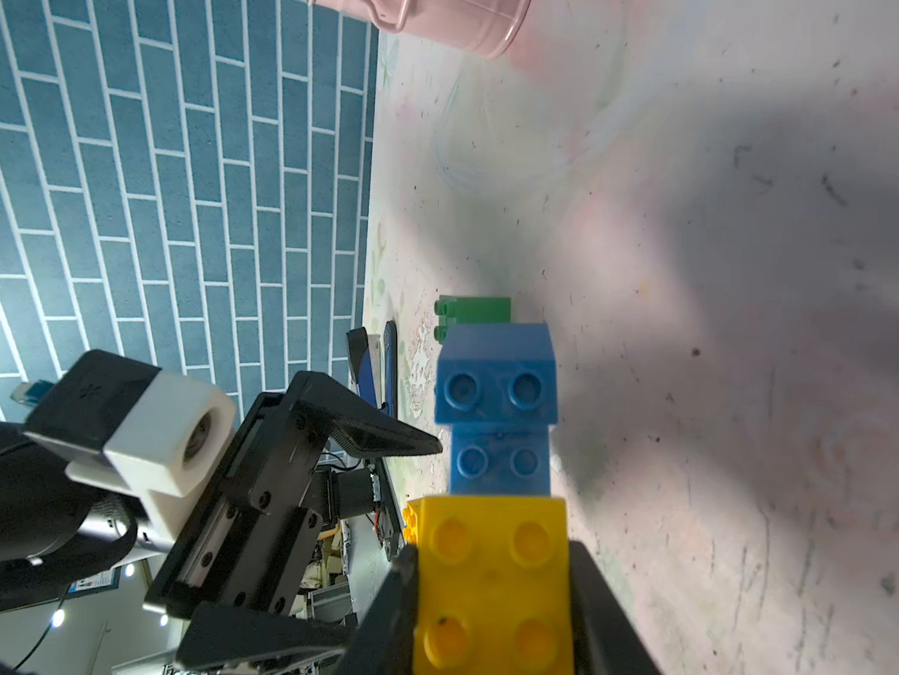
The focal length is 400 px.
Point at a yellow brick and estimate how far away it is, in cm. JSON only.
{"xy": [492, 579], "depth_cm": 7.9}
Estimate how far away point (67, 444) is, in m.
0.13
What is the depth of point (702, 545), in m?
0.15
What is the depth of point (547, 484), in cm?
10.0
